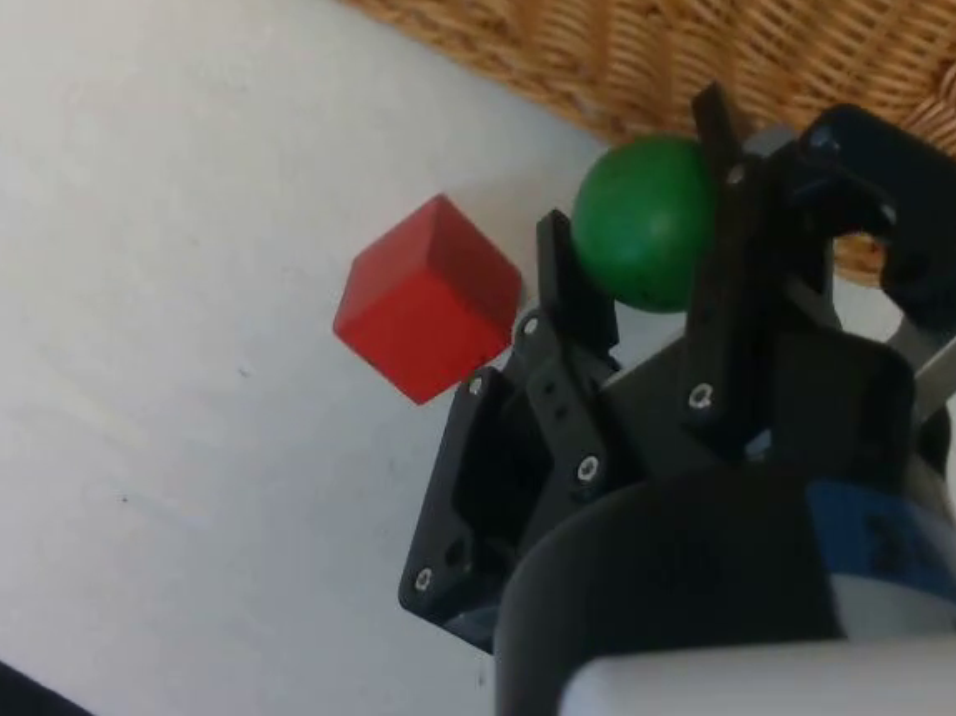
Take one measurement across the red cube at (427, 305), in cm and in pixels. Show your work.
Actual size: about 6.8 cm
Edge pixels: (370, 363), (491, 242)
Size in pixels = sqrt((491 - 370)^2 + (363 - 242)^2) = 171 px
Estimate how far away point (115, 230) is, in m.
0.411
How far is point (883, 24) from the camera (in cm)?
33.1
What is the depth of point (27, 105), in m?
0.379
